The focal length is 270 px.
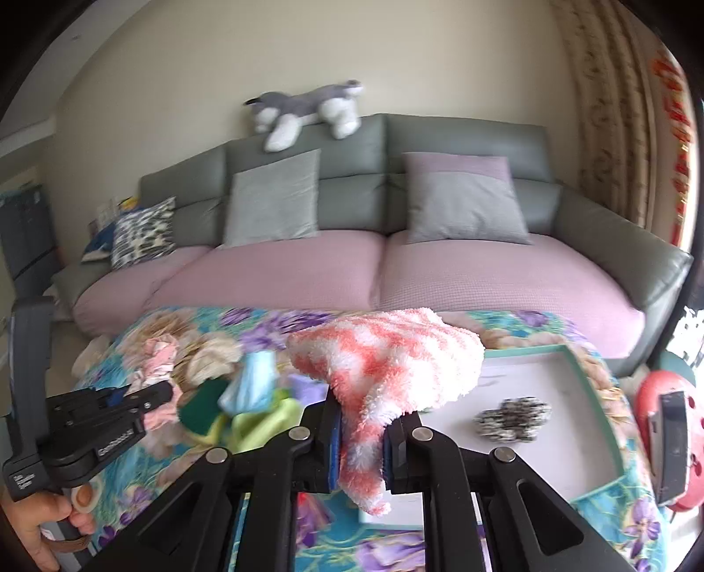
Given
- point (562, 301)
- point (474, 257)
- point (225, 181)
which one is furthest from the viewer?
point (225, 181)

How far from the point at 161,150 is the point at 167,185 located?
0.424 metres

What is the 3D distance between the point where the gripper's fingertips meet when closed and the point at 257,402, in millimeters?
212

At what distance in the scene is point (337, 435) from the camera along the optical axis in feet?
0.276

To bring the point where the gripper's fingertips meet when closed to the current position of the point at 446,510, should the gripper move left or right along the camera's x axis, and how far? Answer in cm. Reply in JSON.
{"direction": "right", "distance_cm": 1.9}

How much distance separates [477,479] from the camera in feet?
0.202

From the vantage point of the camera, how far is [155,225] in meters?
1.040

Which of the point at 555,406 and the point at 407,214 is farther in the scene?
the point at 407,214

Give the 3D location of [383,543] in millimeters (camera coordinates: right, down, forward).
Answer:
(25, 222, 187)

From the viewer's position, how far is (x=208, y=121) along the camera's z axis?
1.148 metres

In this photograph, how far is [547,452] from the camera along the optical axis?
0.725 ft

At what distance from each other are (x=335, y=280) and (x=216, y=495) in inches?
24.18

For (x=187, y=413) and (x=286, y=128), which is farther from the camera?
(x=286, y=128)

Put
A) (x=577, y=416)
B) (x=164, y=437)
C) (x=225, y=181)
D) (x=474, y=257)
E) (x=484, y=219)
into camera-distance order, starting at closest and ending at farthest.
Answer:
1. (x=577, y=416)
2. (x=164, y=437)
3. (x=474, y=257)
4. (x=484, y=219)
5. (x=225, y=181)

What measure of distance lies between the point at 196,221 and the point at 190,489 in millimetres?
1405

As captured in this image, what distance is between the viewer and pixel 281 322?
508 mm

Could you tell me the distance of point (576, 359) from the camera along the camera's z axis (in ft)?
0.951

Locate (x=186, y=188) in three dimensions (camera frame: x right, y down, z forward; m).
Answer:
(-0.917, -0.660, 1.142)

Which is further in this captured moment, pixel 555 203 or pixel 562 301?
pixel 555 203

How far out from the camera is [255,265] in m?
0.754

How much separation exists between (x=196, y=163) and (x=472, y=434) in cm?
161.6

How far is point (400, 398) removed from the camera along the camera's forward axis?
0.303 feet

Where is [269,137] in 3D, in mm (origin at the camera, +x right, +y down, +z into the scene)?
(-374, -746, 950)

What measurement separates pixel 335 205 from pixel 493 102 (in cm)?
99.6

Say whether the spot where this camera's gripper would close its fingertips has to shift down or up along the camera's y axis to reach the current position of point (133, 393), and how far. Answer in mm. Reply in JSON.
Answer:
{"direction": "down", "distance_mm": 26}

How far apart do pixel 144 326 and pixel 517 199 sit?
4.317 feet

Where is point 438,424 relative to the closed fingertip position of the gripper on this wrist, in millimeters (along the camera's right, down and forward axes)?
(96, 99, 163)
